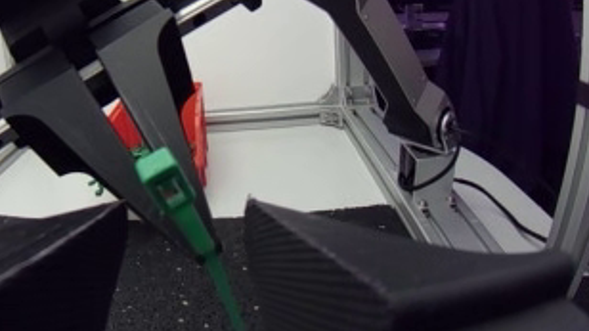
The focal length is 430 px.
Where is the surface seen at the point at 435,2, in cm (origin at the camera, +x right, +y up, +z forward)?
(69.9, 72.3, 188.4)

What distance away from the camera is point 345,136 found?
848 millimetres

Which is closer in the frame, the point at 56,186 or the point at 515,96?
the point at 56,186

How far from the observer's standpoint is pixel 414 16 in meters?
1.920

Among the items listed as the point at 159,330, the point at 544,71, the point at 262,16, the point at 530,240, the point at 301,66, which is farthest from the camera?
the point at 544,71

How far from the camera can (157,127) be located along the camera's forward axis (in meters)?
0.130

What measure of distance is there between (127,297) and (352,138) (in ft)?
1.694

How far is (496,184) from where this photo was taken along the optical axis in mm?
638

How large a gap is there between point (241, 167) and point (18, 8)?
2.014 feet

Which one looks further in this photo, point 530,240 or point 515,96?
point 515,96

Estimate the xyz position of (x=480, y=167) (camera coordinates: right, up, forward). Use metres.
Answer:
(0.320, -0.014, 0.693)

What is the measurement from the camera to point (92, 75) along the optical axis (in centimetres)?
15.2

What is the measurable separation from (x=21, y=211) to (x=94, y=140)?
0.587 m

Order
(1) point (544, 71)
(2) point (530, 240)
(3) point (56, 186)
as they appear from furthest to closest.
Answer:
(1) point (544, 71) > (3) point (56, 186) > (2) point (530, 240)

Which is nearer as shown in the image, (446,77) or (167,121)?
(167,121)

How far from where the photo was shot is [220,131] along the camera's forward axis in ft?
2.934

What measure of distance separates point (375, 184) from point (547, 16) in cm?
80.3

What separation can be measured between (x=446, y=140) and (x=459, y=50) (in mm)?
660

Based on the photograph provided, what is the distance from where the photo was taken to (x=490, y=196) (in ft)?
1.875

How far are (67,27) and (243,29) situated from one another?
749 mm

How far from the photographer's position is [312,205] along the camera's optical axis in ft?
2.038

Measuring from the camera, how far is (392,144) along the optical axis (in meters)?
0.723

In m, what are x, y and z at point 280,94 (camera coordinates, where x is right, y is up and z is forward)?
(-0.029, 0.150, 0.920)
